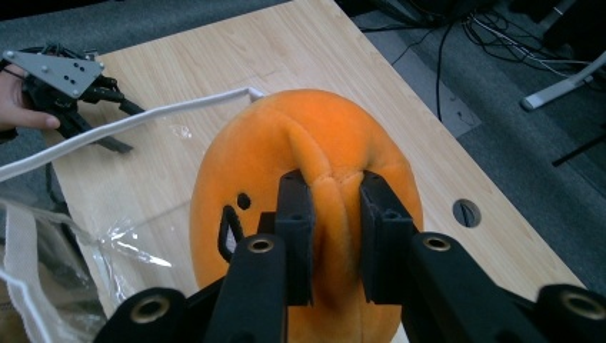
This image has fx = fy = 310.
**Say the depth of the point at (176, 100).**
around 51.2 cm

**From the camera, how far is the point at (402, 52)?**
around 158.0 cm

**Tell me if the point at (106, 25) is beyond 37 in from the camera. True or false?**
true

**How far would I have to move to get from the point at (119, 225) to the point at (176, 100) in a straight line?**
around 21.5 cm

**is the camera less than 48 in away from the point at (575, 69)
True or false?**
false

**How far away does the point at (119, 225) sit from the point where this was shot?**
around 41.7 cm

